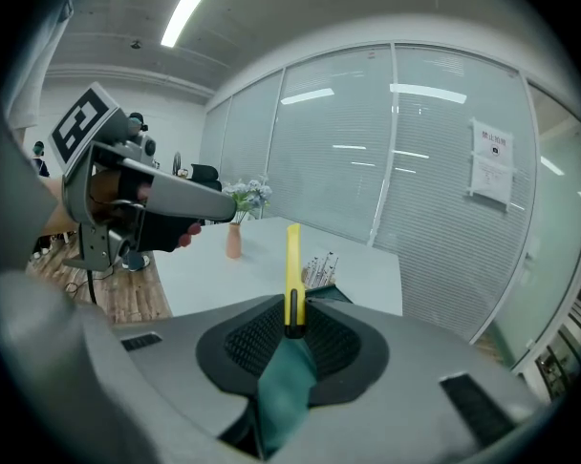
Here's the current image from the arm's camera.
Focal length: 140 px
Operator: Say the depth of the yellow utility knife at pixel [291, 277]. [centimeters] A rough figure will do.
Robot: 12
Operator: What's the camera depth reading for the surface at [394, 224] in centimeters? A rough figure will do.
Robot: 80
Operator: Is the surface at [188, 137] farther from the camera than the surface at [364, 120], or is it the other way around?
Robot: surface at [188, 137]
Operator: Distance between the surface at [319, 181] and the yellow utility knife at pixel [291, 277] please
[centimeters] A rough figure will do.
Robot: 107
